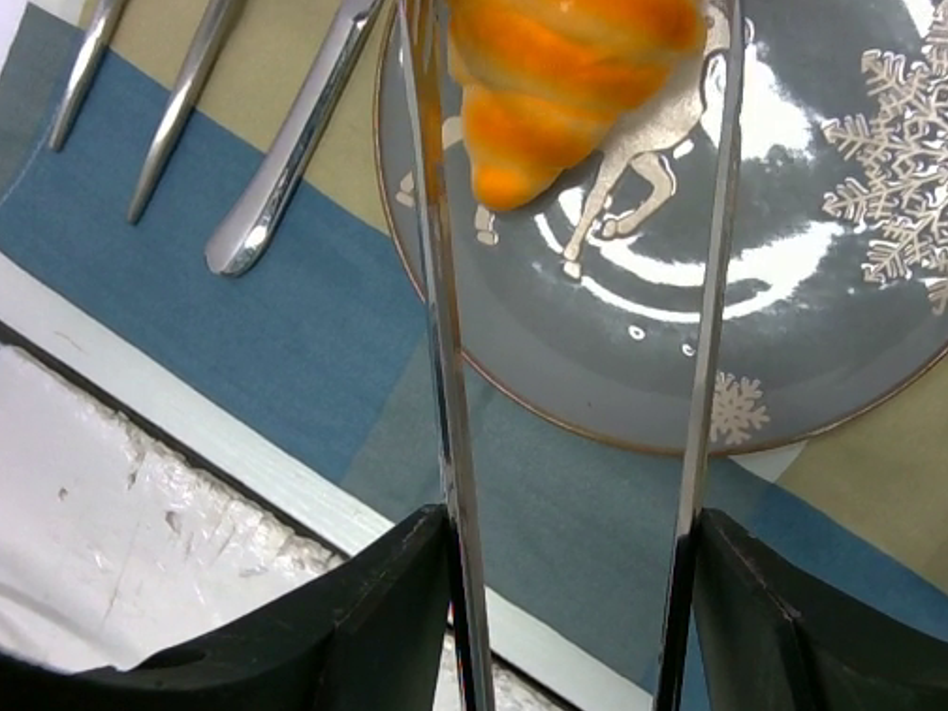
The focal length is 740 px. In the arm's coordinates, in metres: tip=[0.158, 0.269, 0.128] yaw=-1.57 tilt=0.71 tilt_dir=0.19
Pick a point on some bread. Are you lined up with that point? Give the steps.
Bread: at (557, 53)
Spot straight below the gripper: (626, 428)
Offset right in the picture ~ -0.016 m
Offset up in the picture ~ 0.114 m
Picture right, in the arm's axes = (cos(yaw), sin(yaw)) = (cos(-1.57), sin(-1.57)) = (0.001, -1.000)
Picture up, in the arm's axes = (-sin(yaw), cos(yaw)) = (1.000, 0.001)
Move = offset right * picture right + offset up * picture up = -0.016 * (0.001, -1.000) + 0.114 * (1.000, 0.001) = (0.114, 0.016) m
Goal = tip + move = (0.158, 0.269) + (0.114, 0.016) = (0.272, 0.285) m
Distance to move = sqrt(0.114**2 + 0.016**2) = 0.115 m
Lined up (within 0.02 m)? 0.115 >= 0.02, so no
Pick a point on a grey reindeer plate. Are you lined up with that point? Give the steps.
Grey reindeer plate: at (903, 91)
Spot straight below the gripper: (626, 428)
Offset right in the picture ~ 0.087 m
Offset up in the picture ~ 0.108 m
Picture right, in the arm's axes = (cos(yaw), sin(yaw)) = (cos(-1.57), sin(-1.57)) = (0.001, -1.000)
Picture up, in the arm's axes = (-sin(yaw), cos(yaw)) = (1.000, 0.001)
Move = offset right * picture right + offset up * picture up = 0.087 * (0.001, -1.000) + 0.108 * (1.000, 0.001) = (0.108, -0.087) m
Goal = tip + move = (0.158, 0.269) + (0.108, -0.087) = (0.266, 0.182) m
Distance to move = sqrt(0.108**2 + (-0.087)**2) = 0.139 m
Lined up (within 0.02 m)? 0.139 >= 0.02, so no
